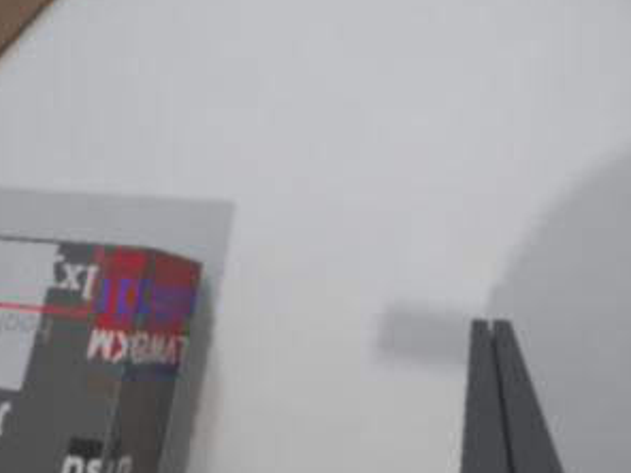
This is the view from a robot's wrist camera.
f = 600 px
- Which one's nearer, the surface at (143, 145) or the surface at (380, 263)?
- The surface at (380, 263)
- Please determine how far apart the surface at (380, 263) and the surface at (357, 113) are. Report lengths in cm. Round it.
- 4 centimeters
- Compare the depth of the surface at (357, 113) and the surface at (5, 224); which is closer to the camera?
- The surface at (357, 113)
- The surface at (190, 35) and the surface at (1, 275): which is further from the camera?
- The surface at (190, 35)
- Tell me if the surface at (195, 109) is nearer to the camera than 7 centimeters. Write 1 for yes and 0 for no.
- 0
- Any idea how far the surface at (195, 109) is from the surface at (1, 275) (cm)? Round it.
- 6 centimeters
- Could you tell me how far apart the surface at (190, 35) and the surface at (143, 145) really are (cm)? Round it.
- 3 centimeters
